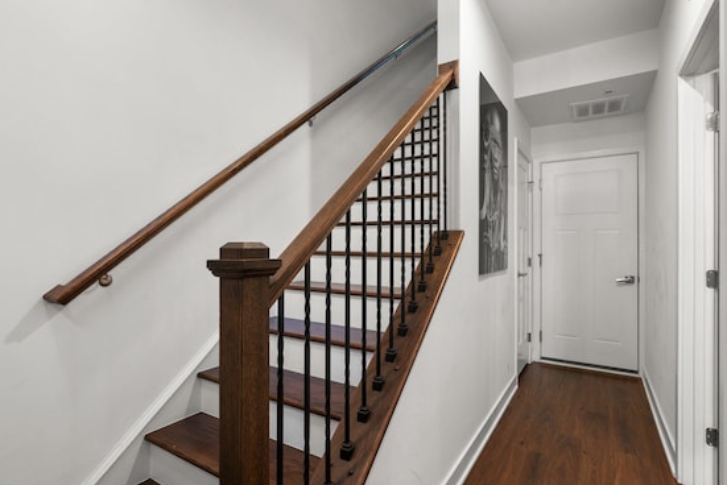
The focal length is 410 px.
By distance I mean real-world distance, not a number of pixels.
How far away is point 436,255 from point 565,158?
107 inches

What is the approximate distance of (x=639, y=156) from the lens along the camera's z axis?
3.70 m

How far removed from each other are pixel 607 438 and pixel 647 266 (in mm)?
1562

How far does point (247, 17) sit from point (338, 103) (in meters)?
0.87

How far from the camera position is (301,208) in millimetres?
2562

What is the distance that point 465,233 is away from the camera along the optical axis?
6.92 feet

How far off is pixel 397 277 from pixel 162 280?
4.02 feet

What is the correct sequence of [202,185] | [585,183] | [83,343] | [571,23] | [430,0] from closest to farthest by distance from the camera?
[83,343], [202,185], [571,23], [430,0], [585,183]

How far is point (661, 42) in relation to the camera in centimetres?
266

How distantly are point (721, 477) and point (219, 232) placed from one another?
2144 millimetres

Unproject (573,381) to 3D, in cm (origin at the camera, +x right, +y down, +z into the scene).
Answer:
(176, 117, 362)

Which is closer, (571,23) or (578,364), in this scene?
(571,23)

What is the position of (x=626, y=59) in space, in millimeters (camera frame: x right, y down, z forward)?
(1809, -1266, 2928)

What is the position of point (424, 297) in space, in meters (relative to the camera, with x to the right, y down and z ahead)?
(0.25, 0.23, 1.74)

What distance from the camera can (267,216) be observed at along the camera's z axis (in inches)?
90.9

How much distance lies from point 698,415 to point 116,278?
2658 mm

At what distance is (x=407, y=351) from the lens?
153 cm

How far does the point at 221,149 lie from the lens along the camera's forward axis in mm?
2016

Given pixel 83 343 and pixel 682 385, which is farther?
pixel 682 385

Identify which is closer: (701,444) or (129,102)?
(129,102)

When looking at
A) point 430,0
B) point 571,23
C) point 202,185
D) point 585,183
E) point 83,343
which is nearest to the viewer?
point 83,343

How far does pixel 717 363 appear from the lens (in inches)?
77.5

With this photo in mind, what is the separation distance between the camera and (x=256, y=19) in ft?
7.15
